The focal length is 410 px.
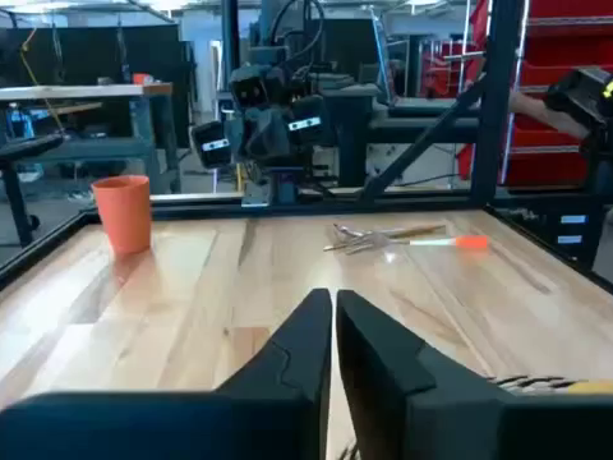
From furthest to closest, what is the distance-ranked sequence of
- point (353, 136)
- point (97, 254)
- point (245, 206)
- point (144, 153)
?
point (144, 153) → point (353, 136) → point (245, 206) → point (97, 254)

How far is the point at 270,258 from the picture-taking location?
0.60m

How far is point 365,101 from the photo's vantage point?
1140 mm

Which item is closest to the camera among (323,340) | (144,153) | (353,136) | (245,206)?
(323,340)

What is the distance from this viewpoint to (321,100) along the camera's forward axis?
1.757 feet

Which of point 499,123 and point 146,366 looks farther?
point 499,123

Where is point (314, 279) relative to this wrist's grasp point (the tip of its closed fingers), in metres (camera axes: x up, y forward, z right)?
(-0.043, 0.424, 0.003)

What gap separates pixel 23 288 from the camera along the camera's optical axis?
51.3 cm

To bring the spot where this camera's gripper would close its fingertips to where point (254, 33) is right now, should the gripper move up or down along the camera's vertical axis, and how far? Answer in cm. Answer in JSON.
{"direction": "up", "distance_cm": 32.3}

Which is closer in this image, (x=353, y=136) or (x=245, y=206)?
(x=245, y=206)

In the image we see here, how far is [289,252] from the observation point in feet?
2.02

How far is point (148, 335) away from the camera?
41.7 cm

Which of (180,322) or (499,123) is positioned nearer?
(180,322)

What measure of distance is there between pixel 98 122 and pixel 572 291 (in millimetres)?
2837

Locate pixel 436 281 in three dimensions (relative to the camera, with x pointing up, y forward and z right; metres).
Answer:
(-0.065, 0.522, 0.162)

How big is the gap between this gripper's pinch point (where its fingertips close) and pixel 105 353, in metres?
0.36

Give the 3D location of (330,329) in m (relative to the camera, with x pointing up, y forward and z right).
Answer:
(-0.020, 0.082, 0.005)

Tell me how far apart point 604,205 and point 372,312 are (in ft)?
2.82

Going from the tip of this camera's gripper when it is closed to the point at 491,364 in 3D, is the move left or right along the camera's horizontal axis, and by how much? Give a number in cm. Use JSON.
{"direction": "right", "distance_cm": 15.8}

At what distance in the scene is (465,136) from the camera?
2.697 feet

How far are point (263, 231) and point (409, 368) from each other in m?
0.64

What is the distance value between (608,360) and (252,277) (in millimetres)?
384

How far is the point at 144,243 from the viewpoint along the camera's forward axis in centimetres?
62.6

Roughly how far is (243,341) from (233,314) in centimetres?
5.3

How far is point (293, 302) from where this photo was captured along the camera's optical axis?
48.1 cm

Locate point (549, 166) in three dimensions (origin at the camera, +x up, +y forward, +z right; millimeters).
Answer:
(127, 842, 490)

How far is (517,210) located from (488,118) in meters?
0.19
